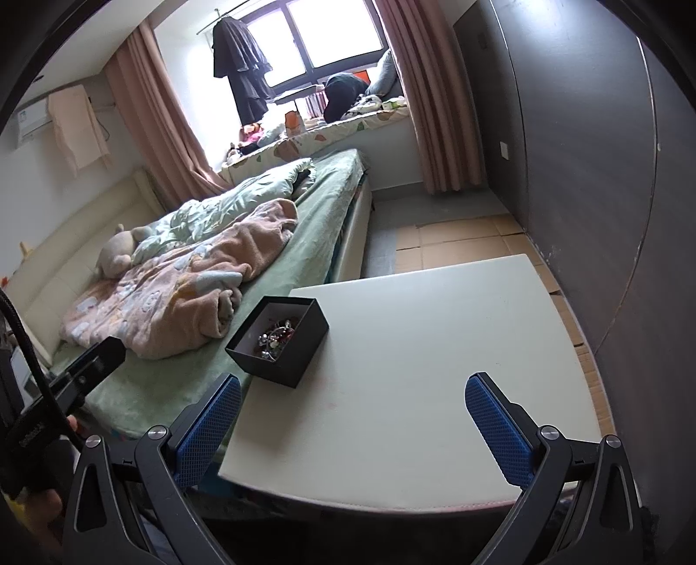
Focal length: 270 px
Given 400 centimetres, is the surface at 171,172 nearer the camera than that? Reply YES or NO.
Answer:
YES
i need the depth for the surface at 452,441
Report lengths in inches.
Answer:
Somewhere near 8.9 inches.
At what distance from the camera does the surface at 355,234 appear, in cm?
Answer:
I'd estimate 110.0 centimetres.
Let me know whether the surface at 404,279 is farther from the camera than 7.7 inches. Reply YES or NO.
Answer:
YES
